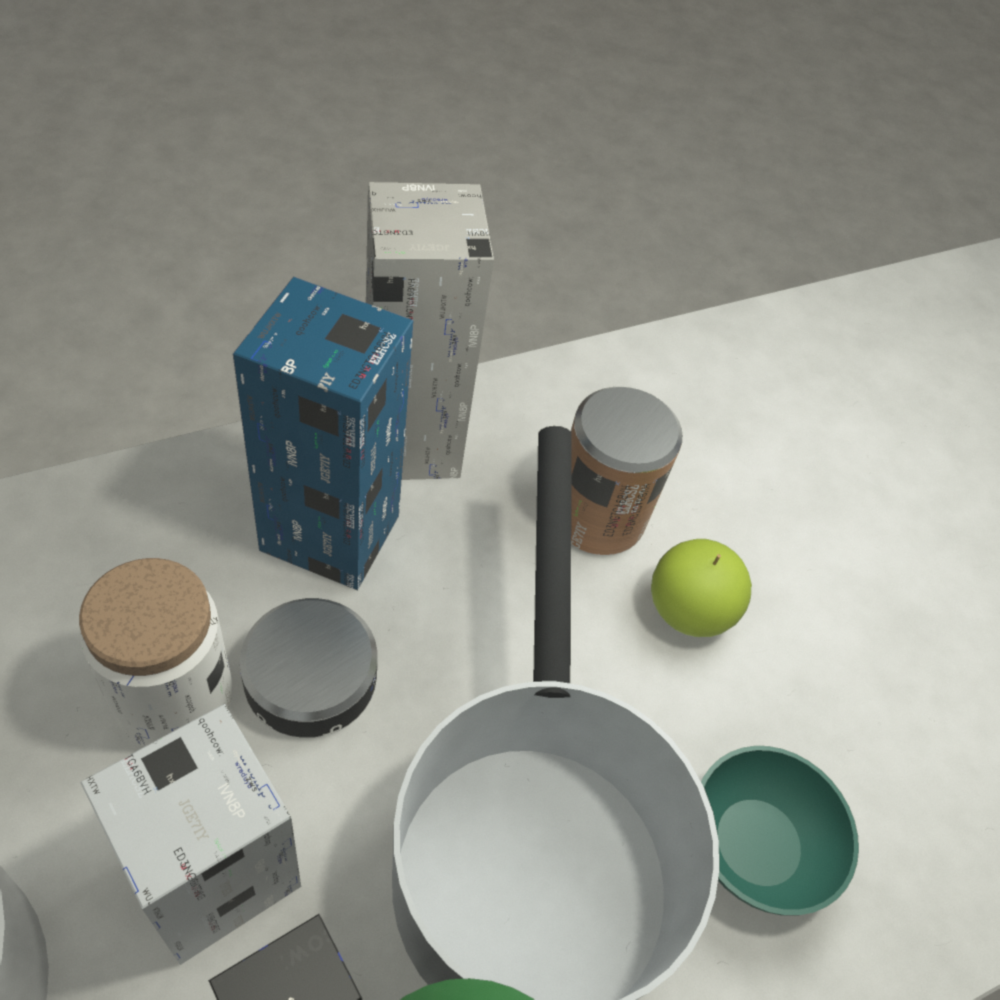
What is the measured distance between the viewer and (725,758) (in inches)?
24.19

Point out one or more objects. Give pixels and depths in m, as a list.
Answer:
- box (197, 832): 0.462 m
- can (309, 667): 0.615 m

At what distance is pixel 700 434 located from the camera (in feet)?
2.671

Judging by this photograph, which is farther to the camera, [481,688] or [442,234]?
[481,688]

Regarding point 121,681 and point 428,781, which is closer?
point 121,681

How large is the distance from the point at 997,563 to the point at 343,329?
0.542m

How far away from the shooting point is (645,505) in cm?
68.6

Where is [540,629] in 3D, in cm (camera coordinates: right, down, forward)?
(2.4, 7.5, 58.0)

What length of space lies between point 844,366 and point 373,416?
0.499 meters

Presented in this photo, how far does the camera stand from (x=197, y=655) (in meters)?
0.544

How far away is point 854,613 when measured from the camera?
2.398 ft

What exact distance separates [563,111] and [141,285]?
100.8 centimetres

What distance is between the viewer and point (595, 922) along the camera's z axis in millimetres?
578

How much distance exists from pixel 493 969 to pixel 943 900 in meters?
0.284

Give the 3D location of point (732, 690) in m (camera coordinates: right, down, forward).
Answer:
(0.159, 0.130, 0.682)

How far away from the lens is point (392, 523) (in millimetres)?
717

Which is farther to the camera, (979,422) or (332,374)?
(979,422)

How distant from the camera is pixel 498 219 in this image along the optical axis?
1940 mm
